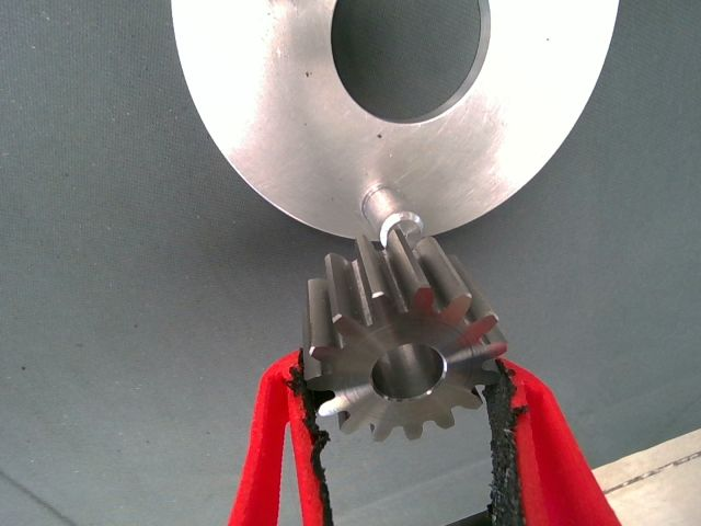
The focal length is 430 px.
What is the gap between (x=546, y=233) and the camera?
0.605 ft

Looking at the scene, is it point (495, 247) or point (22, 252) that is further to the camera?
point (495, 247)

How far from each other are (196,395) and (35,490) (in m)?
0.09

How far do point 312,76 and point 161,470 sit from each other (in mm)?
194

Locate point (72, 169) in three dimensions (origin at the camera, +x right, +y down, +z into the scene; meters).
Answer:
(-0.089, -0.031, 0.132)

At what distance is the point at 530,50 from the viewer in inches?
5.27

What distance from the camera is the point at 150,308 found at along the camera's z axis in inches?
6.38

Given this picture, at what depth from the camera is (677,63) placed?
158 millimetres

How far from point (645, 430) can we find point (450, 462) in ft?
0.46

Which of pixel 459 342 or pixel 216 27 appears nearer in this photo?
pixel 459 342

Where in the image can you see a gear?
(399, 345)

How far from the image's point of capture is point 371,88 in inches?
5.36

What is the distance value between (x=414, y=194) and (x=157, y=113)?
8.7cm

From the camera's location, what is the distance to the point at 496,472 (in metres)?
0.08

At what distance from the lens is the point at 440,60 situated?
137mm

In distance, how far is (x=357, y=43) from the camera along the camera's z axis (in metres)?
0.13

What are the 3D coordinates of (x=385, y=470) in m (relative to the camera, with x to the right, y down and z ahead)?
(0.015, 0.116, 0.241)

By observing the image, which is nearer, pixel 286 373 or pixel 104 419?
pixel 286 373
